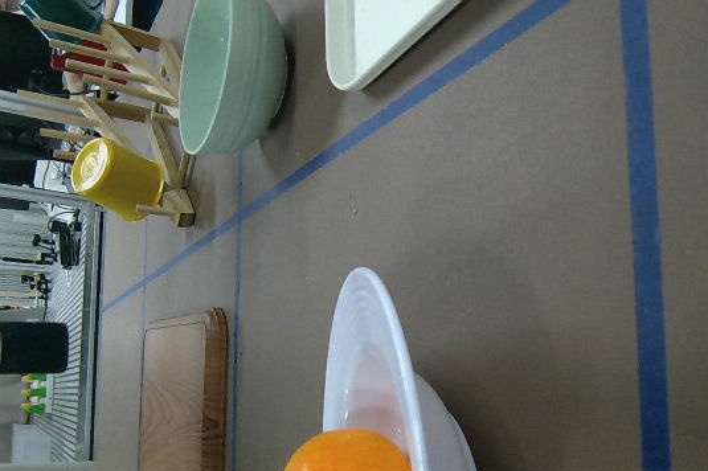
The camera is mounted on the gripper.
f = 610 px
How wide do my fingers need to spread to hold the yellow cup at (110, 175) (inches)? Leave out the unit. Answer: 2.6
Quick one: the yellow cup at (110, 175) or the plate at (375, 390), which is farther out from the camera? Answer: yellow cup
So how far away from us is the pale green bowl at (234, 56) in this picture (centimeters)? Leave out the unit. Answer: 41.1
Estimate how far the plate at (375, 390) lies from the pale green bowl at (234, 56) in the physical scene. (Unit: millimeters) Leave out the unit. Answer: 269
